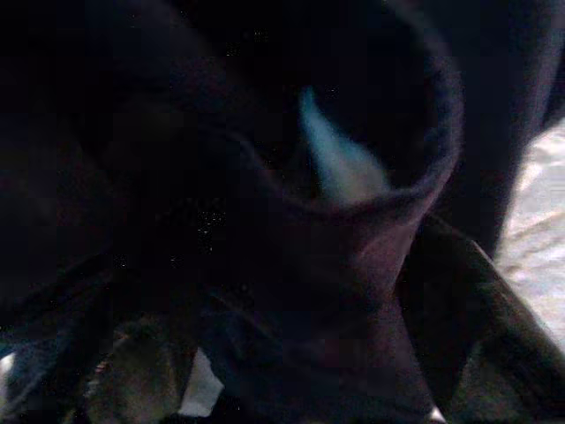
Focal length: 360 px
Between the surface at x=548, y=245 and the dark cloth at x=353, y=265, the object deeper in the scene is the surface at x=548, y=245.
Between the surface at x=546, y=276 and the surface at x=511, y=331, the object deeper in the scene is the surface at x=546, y=276.
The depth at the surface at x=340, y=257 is 6.3 centimeters.
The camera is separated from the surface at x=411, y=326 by 7.2 centimeters.
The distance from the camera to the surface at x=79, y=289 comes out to 7.0 centimeters.
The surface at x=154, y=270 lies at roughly 7.3 centimeters from the camera.
